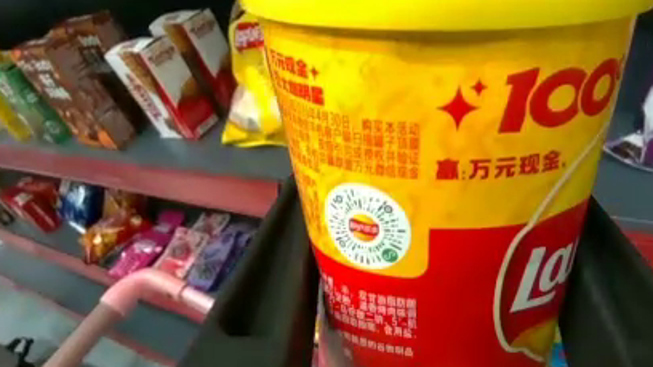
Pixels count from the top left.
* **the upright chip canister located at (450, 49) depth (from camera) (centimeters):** 5.9
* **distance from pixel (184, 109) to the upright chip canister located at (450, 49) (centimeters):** 75.2
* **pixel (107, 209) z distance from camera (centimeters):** 164.0
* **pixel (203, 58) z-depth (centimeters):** 77.3
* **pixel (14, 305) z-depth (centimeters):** 248.6
